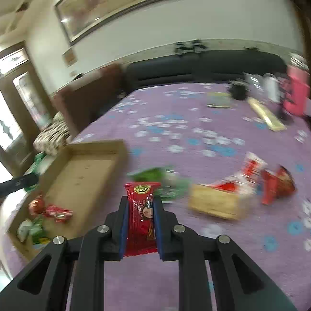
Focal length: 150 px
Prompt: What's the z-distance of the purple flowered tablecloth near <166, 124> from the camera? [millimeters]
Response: 378mm

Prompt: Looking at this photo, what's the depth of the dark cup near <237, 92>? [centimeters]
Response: 39.1cm

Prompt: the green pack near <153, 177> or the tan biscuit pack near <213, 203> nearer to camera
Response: the tan biscuit pack

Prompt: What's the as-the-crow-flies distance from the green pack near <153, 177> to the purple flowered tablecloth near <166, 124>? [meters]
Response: 0.199m

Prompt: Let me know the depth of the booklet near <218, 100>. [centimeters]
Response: 41.1cm

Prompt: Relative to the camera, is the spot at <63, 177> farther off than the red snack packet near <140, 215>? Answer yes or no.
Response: yes

